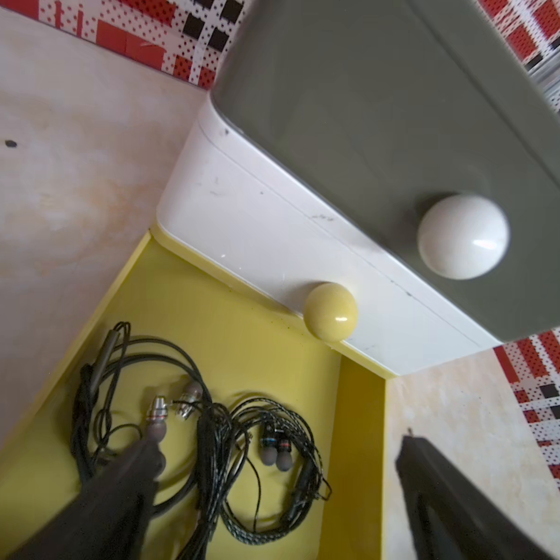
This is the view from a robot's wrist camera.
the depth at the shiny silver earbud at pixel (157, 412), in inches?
7.5 in
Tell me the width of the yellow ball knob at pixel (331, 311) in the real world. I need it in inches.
1.1 in
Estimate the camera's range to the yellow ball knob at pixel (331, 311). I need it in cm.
15.5 cm
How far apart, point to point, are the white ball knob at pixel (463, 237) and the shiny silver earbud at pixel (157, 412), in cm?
18.2 cm
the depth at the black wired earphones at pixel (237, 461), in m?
0.199 m
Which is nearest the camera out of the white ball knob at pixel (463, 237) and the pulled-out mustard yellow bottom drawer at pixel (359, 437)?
the white ball knob
